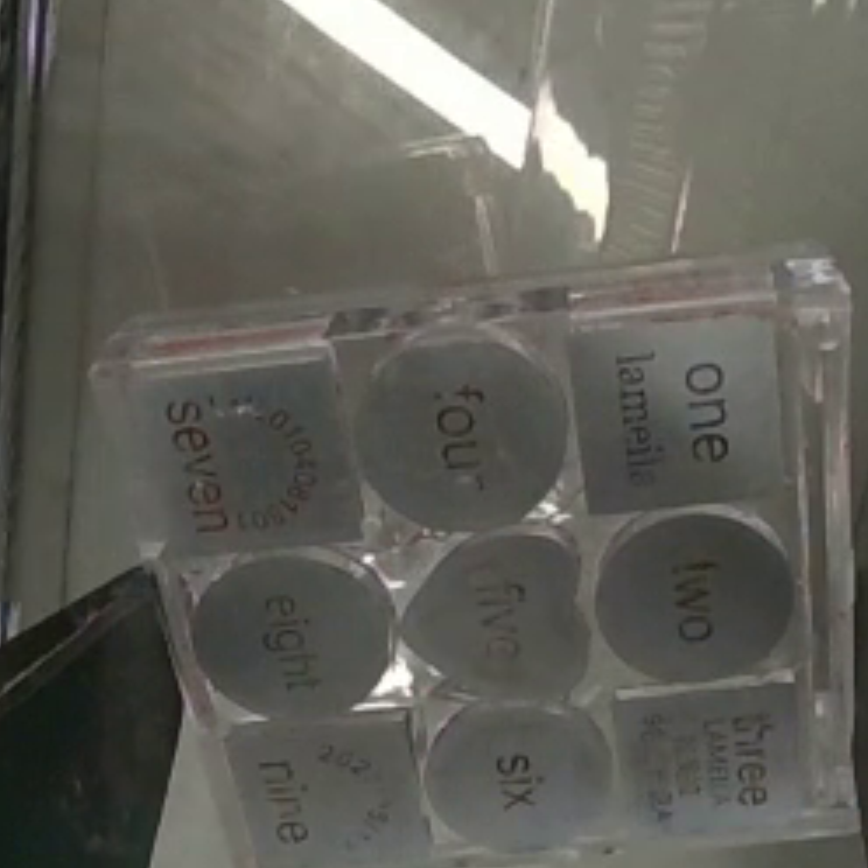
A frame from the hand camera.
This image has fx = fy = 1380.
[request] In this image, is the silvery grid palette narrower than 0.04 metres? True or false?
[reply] false
